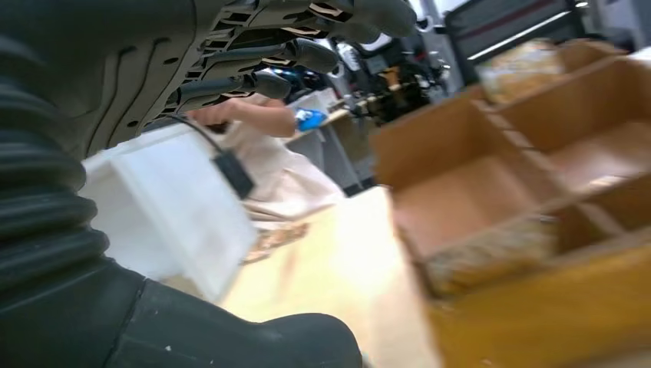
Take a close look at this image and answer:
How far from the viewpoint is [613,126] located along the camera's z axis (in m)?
0.243

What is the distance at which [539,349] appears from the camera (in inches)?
6.88

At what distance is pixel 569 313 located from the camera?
164mm

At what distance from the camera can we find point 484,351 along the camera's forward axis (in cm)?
17.6

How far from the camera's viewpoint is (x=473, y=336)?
6.80 inches

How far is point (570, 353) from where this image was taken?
0.175 meters

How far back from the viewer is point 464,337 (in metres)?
0.173

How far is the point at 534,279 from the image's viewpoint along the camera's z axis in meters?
0.157
